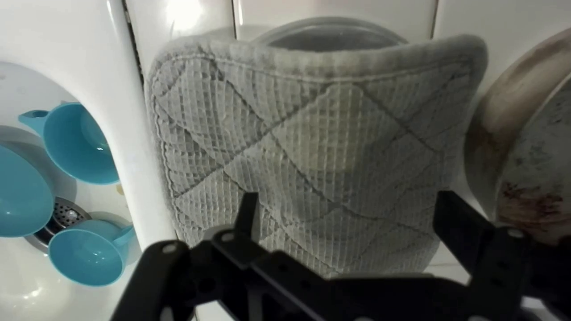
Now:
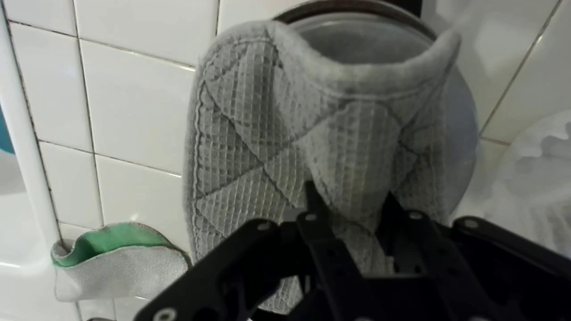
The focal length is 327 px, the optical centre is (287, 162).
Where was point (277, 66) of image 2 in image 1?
moved
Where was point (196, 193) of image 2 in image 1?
moved
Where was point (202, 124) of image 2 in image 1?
moved
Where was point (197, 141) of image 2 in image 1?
moved
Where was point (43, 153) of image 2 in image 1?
hidden
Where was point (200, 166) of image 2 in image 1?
moved
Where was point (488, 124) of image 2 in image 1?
out of view
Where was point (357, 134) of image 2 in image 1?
moved
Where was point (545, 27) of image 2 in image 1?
out of view
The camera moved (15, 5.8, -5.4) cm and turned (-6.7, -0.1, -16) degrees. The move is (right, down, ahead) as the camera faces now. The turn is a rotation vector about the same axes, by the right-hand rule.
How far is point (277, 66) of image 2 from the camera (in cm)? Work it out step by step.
Same point in image 1: it moved, so can't triangulate
Depth by eye ~ 12.8 cm
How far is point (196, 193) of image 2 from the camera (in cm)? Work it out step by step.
Same point in image 1: it moved, so can't triangulate
Depth by eye ~ 17.4 cm
